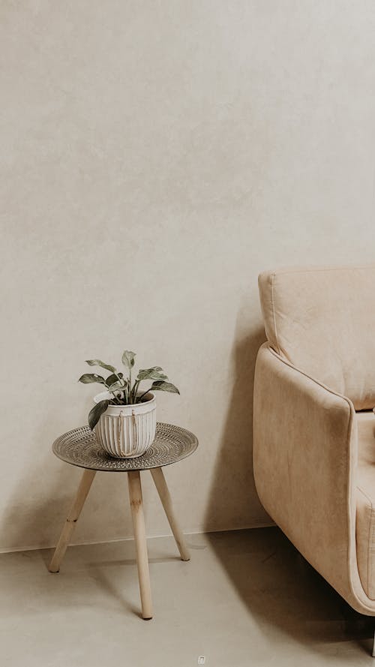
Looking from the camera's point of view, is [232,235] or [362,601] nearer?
[362,601]

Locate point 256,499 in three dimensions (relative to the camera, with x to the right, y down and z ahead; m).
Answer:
(0.22, 0.54, 2.39)

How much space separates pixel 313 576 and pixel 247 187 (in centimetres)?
115

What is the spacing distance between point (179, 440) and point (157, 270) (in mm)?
511

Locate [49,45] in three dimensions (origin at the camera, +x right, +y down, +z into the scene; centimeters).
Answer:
(-38, -79, 204)

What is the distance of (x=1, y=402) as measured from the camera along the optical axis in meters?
2.18

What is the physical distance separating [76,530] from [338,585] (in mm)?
918

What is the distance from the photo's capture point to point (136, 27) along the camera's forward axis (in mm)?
2076

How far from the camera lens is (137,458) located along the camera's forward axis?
1.93 meters

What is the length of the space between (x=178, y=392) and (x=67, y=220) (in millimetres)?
600

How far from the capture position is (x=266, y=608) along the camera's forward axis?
1.92 m

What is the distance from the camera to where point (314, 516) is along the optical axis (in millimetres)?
1736

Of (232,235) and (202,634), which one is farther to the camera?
(232,235)

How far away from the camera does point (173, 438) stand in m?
2.09

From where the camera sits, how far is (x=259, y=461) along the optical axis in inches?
83.9

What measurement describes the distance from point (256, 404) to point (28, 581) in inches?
32.0

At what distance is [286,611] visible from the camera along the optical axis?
191 cm

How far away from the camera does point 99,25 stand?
2.05 metres

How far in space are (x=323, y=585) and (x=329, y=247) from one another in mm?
1005

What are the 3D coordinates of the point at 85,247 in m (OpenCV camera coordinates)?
(-0.30, -0.25, 2.15)

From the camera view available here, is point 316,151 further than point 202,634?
Yes
